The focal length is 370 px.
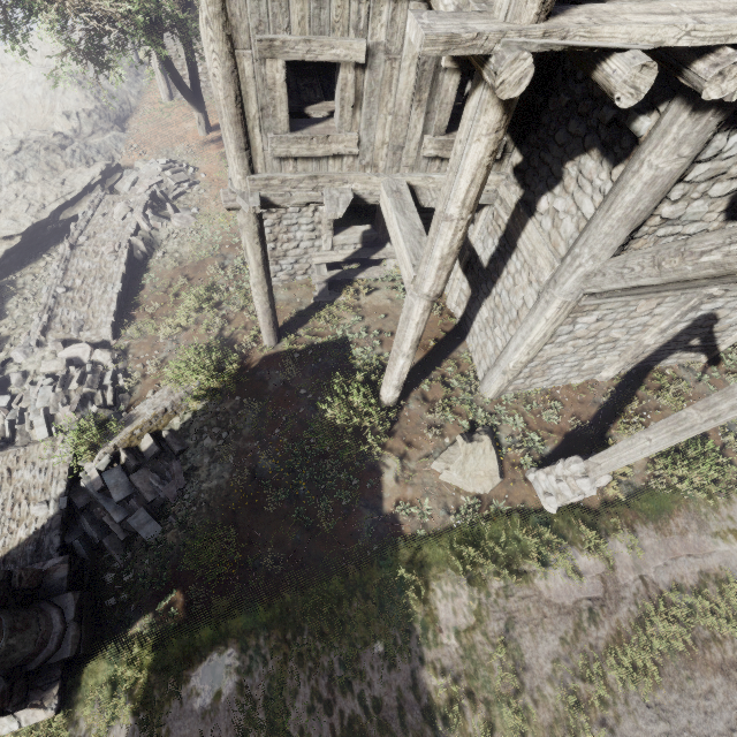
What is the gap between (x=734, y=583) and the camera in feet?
19.9

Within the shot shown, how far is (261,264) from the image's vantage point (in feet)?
23.9

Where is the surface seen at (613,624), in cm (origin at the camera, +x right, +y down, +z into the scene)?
(389, 407, 585)

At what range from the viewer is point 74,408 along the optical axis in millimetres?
8586

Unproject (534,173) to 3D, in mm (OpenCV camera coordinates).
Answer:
(2653, -3112, 5875)

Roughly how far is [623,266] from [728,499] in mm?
5665

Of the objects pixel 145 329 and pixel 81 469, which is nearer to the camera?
pixel 81 469

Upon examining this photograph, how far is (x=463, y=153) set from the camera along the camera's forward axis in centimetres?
359

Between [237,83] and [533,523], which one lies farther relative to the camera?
[533,523]

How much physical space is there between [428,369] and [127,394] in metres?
7.48

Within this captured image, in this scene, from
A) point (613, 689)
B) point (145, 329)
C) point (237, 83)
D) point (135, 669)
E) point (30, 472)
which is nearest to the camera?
point (237, 83)

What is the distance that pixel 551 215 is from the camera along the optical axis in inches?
222

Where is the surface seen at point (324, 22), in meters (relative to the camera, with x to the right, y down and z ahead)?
(-0.54, -4.20, 4.48)

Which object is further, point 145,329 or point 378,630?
point 145,329

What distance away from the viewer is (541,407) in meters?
8.05

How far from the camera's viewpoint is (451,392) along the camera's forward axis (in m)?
8.35

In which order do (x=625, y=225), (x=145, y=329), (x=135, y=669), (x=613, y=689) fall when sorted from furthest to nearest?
(x=145, y=329), (x=135, y=669), (x=613, y=689), (x=625, y=225)

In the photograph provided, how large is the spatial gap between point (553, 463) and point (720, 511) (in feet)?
10.3

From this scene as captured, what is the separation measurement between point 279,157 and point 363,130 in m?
1.37

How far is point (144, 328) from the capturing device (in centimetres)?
1044

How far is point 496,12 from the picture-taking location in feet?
9.20

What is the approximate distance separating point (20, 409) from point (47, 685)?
594 centimetres

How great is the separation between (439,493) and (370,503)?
1359mm
